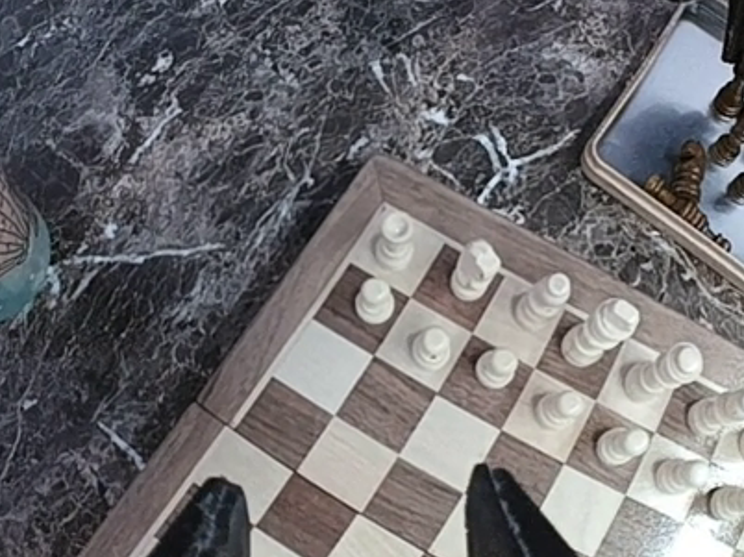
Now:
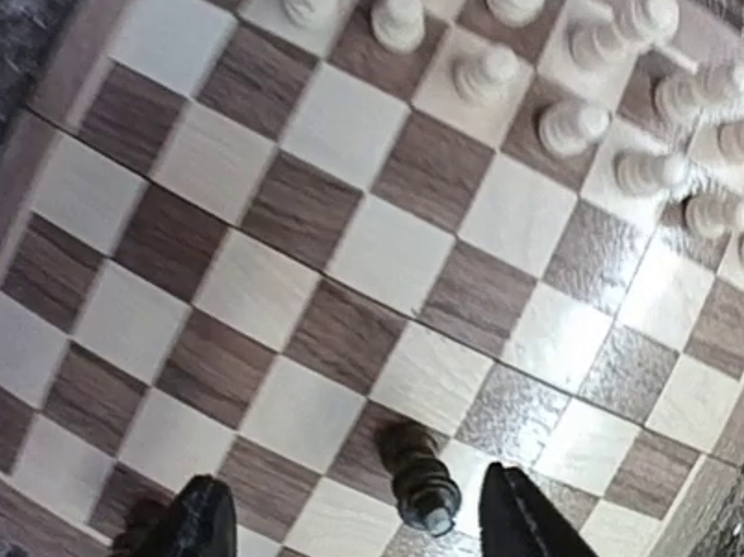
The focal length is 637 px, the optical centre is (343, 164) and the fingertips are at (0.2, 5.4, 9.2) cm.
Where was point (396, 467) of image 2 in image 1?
out of view
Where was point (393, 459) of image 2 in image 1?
out of view
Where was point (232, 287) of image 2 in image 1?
out of view
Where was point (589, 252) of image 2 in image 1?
[631, 537]
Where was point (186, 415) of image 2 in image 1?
out of view
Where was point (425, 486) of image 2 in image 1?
out of view
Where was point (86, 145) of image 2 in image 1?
[244, 438]
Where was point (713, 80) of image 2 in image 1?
[729, 405]
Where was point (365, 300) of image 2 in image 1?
out of view
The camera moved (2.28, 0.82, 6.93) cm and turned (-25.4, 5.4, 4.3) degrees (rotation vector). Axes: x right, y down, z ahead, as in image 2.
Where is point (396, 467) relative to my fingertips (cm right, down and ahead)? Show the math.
In image 1: out of view, so can't triangulate
Depth ≈ 16.3 cm
Right of the camera ≈ 1.5 cm
Down from the camera ≈ 8.4 cm
From the fingertips = (right, down, depth) − fingertips = (1.5, 8.4, 16.3) − (0.2, 5.4, 9.2) = (1.3, 3.0, 7.1) cm
Would the fingertips close on that exact spot? no
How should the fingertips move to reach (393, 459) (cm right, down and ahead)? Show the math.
In image 1: out of view, so can't triangulate
Depth ≈ 17.5 cm
Right of the camera ≈ 1.5 cm
Down from the camera ≈ 8.8 cm
From the fingertips = (right, down, depth) − fingertips = (1.5, 8.8, 17.5) − (0.2, 5.4, 9.2) = (1.3, 3.4, 8.3) cm
Would the fingertips close on that exact spot? no
